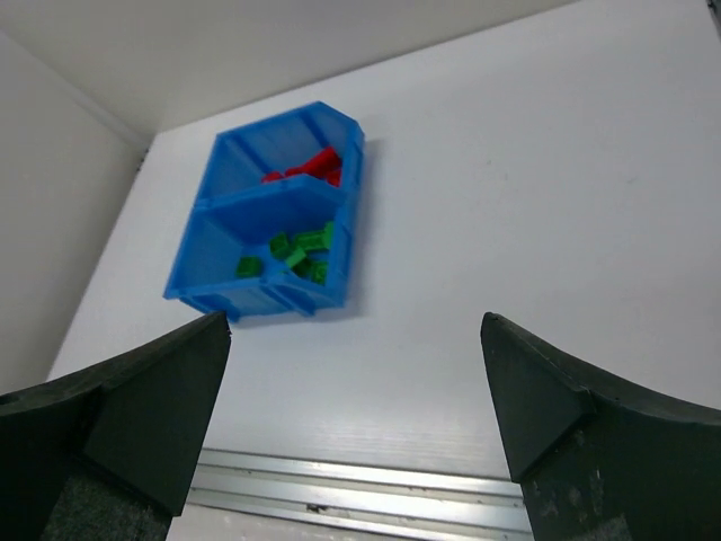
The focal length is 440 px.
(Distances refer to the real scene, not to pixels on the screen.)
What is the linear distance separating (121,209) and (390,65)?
712 mm

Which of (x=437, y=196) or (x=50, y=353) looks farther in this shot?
(x=50, y=353)

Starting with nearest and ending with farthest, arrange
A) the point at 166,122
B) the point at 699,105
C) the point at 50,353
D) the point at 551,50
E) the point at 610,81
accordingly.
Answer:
1. the point at 699,105
2. the point at 610,81
3. the point at 551,50
4. the point at 50,353
5. the point at 166,122

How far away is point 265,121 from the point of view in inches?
27.29

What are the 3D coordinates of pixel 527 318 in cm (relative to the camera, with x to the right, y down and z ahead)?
(17.6, 5.7, 49.5)

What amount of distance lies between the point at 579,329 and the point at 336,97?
60.8 centimetres

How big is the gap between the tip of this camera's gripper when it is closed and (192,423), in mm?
57

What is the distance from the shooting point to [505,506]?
0.42 m

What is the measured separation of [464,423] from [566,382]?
16.35 inches

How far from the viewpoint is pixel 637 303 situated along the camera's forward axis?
454mm

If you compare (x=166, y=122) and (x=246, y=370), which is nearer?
(x=246, y=370)

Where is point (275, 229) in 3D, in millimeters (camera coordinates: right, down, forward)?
(-146, -59, 683)

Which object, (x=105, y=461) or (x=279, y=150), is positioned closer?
(x=105, y=461)

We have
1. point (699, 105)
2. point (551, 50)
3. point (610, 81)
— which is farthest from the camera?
point (551, 50)

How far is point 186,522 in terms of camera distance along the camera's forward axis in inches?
21.67

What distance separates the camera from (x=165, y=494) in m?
0.10

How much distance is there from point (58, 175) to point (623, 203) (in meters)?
1.05

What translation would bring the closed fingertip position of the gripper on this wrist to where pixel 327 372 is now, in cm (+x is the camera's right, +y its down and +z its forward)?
(-5.0, 11.6, 42.0)

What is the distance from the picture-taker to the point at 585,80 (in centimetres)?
61.4

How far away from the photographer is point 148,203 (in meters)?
0.94

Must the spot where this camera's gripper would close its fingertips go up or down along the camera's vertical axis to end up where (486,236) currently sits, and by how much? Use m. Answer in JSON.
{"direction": "up", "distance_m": 0.059}

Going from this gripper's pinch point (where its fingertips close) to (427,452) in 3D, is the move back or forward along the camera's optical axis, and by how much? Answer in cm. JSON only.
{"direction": "forward", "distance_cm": 32.4}

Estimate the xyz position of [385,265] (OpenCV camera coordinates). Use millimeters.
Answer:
(21, -3, 609)

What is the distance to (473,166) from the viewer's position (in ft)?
2.05

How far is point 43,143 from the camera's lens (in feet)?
2.97

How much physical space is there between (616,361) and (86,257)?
101.9 centimetres

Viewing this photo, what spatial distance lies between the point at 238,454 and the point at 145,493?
525 mm
